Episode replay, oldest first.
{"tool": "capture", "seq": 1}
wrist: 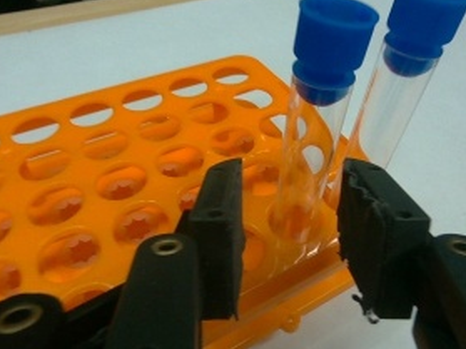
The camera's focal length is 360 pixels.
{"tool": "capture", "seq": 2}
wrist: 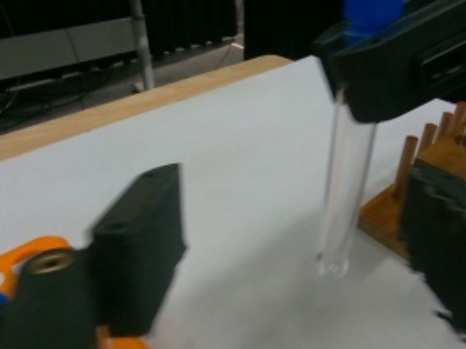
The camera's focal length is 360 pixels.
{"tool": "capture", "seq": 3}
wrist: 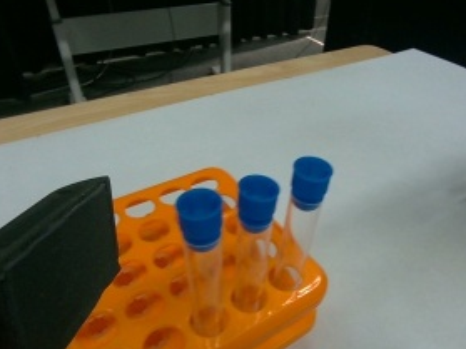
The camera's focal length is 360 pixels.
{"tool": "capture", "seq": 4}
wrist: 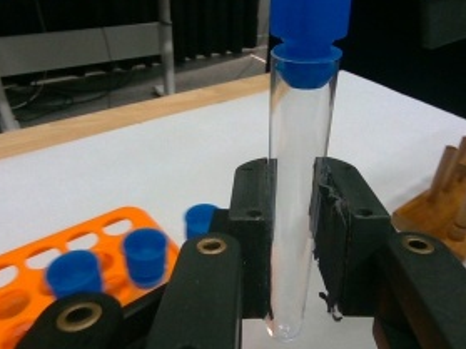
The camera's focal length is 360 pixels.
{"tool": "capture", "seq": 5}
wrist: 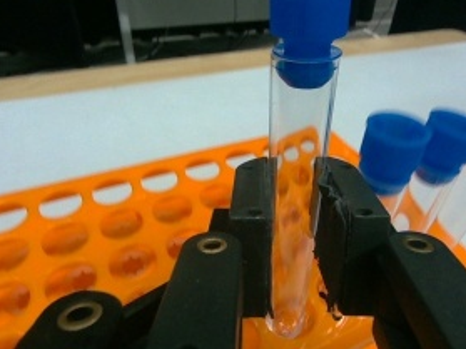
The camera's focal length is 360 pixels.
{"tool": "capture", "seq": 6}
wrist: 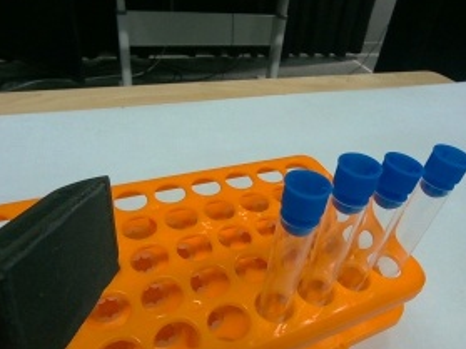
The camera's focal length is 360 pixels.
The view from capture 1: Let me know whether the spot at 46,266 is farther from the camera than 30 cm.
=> no
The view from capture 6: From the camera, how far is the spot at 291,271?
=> 14.0 cm
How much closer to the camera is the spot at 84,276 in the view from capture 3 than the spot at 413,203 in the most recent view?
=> 8.7 cm
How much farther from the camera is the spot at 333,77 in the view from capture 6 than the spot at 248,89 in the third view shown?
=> 11.9 cm
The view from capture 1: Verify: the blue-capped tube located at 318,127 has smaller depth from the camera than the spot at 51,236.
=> yes
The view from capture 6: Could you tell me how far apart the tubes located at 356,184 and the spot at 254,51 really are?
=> 238.5 cm
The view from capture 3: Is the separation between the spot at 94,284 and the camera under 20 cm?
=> yes
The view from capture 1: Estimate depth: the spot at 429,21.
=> 7.5 cm
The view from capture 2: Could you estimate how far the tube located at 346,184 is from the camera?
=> 13.0 cm
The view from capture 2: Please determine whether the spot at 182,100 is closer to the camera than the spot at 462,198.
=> no
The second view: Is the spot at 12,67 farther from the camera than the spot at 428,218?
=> yes
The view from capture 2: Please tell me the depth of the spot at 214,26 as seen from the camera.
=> 255.5 cm
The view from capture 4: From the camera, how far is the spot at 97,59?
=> 172.2 cm
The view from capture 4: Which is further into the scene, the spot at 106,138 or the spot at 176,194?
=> the spot at 106,138
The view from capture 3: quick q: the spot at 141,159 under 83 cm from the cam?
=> yes
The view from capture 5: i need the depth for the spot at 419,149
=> 8.6 cm
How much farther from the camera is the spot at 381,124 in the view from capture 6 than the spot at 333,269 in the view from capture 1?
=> 31.9 cm
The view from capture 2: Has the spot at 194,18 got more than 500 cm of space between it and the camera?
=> no
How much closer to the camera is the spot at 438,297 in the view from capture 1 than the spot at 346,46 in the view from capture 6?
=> 251.0 cm
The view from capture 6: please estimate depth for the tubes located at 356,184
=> 12.5 cm
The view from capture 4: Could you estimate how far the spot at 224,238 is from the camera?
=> 7.3 cm
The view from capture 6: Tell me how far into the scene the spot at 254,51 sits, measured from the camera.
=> 236.6 cm
